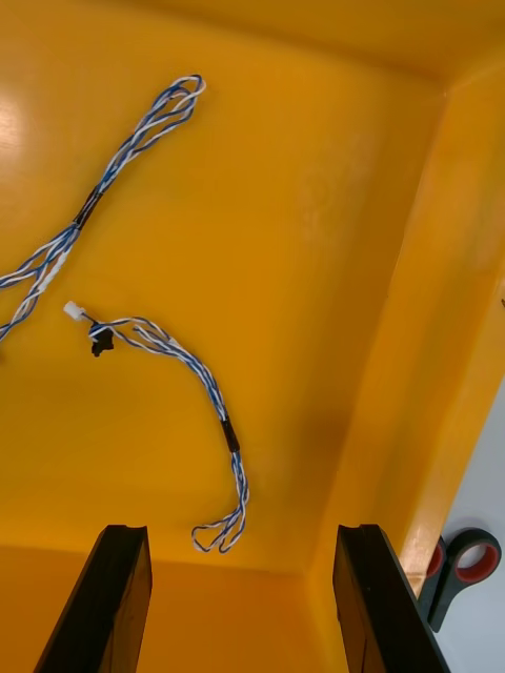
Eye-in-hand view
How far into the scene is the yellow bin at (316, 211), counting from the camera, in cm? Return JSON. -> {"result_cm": 18.6}
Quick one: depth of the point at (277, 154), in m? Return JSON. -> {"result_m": 0.178}
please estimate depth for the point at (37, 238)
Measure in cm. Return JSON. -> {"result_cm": 18.0}
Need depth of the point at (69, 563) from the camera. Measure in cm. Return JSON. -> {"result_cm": 22.7}
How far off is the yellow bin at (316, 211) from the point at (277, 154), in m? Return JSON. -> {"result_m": 0.030}
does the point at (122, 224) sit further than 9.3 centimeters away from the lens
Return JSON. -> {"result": true}
